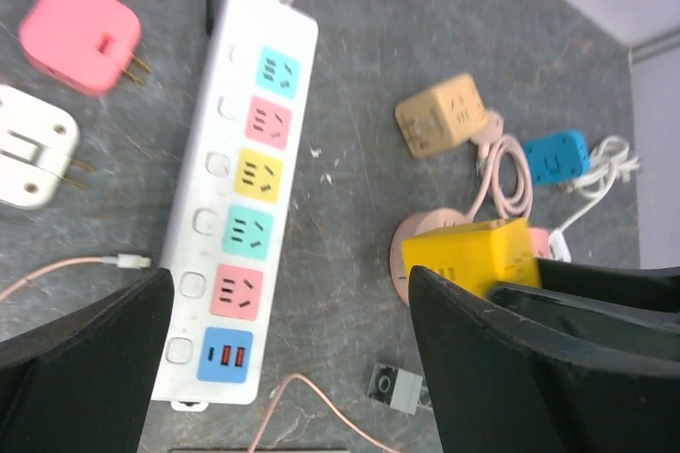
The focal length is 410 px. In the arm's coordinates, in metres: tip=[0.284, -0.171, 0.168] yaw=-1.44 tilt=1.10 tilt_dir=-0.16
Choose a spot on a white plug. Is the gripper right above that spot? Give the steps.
White plug: at (6, 156)
Going straight down, the gripper lands at: (192, 282)
Error right in the picture ≈ -0.107 m
Error up in the picture ≈ 0.073 m
Picture right, in the arm's axes = (cos(yaw), sin(yaw)) = (cos(-1.44), sin(-1.44)) = (0.130, -0.991)
Picture up, in the arm's axes = (-sin(yaw), cos(yaw)) = (0.991, 0.130)
Move = error right * picture right + error up * picture up = -0.107 * (0.130, -0.991) + 0.073 * (0.991, 0.130) = (0.058, 0.116) m
Goal = tip + move = (0.284, -0.171) + (0.058, 0.116) = (0.342, -0.055) m
Length of the move = sqrt(0.058^2 + 0.116^2) = 0.130 m
Lined up (within 0.02 m)? 0.130 >= 0.02, so no
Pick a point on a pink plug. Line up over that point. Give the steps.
Pink plug: at (81, 38)
Going straight down, the gripper lands at: (192, 282)
Error right in the picture ≈ -0.073 m
Error up in the picture ≈ 0.155 m
Picture right, in the arm's axes = (cos(yaw), sin(yaw)) = (cos(-1.44), sin(-1.44)) = (0.130, -0.991)
Picture up, in the arm's axes = (-sin(yaw), cos(yaw)) = (0.991, 0.130)
Move = error right * picture right + error up * picture up = -0.073 * (0.130, -0.991) + 0.155 * (0.991, 0.130) = (0.144, 0.092) m
Goal = tip + move = (0.284, -0.171) + (0.144, 0.092) = (0.428, -0.079) m
Length of the move = sqrt(0.144^2 + 0.092^2) = 0.171 m
Lined up before moving (within 0.02 m)? 0.171 >= 0.02, so no
